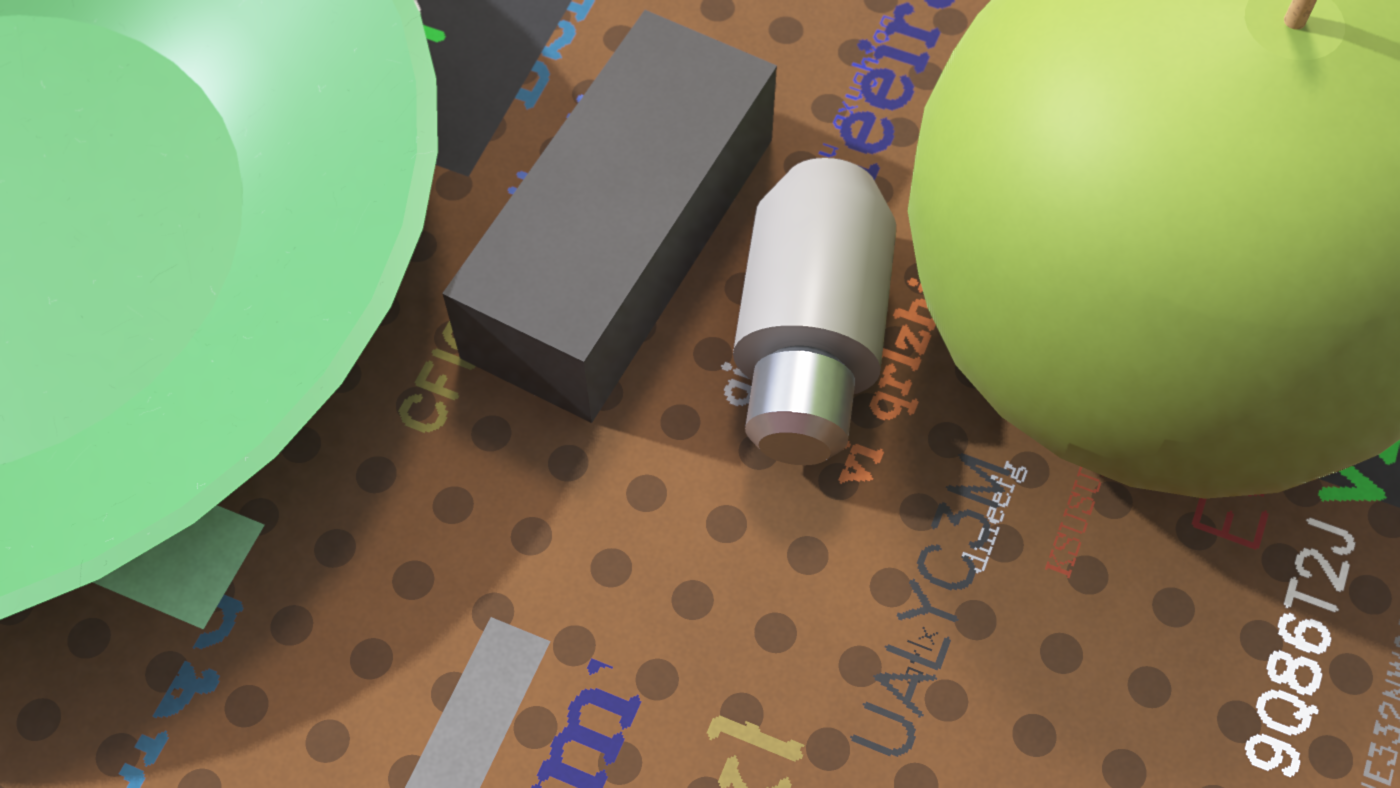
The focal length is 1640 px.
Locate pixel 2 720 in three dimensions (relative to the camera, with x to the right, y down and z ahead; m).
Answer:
(-0.096, 0.045, 0.226)

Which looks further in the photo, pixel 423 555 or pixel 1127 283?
pixel 423 555

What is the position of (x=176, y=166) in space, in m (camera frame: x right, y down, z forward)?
(-0.084, -0.037, 0.264)

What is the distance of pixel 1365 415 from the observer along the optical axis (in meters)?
0.20

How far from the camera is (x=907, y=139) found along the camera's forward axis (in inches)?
10.67

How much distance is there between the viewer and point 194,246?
257 mm

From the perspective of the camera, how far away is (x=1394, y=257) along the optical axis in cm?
18.5

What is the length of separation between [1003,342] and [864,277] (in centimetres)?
3.6

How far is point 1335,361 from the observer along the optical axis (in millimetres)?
189

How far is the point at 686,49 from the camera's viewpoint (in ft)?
0.84

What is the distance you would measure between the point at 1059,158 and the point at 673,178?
6.9cm

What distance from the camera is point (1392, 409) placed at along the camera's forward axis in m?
0.20

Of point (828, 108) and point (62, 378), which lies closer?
point (62, 378)

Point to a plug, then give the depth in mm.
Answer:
[814, 307], 231 mm

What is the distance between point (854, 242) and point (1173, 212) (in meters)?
0.06

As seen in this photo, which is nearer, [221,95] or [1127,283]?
[1127,283]

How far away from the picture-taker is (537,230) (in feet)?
0.79

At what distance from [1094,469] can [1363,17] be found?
6.5cm
